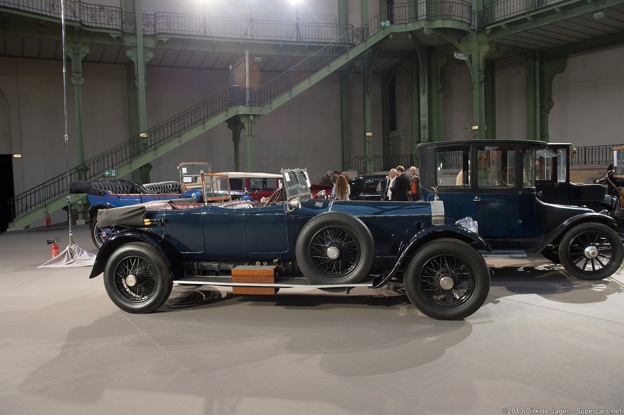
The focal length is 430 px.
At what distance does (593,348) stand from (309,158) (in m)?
19.9

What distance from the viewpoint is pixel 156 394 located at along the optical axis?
9.75 ft

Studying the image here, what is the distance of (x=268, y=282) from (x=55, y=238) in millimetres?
9973

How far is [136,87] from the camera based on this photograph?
19359mm

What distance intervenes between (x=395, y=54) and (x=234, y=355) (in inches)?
763

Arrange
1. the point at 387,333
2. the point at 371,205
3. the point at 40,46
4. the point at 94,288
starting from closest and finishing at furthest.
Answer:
the point at 387,333 < the point at 371,205 < the point at 94,288 < the point at 40,46

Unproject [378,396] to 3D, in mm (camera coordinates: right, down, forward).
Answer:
(440, 1255, 2834)

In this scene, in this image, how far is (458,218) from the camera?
6.02 m

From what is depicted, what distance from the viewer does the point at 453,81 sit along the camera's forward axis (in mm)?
21016

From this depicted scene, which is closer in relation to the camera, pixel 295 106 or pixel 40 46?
pixel 40 46

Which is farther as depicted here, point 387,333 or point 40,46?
point 40,46

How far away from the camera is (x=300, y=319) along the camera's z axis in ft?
14.8

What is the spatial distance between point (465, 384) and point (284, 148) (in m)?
20.1

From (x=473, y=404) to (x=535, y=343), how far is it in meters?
1.33

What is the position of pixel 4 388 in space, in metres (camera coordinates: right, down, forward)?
(-2.24, 1.32, 3.11)

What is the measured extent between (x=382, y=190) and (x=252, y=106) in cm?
756

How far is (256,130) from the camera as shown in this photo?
21828 mm

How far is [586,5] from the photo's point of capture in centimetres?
1488

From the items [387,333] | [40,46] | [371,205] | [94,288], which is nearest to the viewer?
[387,333]

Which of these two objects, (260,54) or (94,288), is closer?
(94,288)

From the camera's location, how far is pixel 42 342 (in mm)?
4016

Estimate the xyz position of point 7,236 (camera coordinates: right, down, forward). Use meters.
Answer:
(-9.29, 0.90, 13.03)

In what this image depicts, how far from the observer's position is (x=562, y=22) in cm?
1634
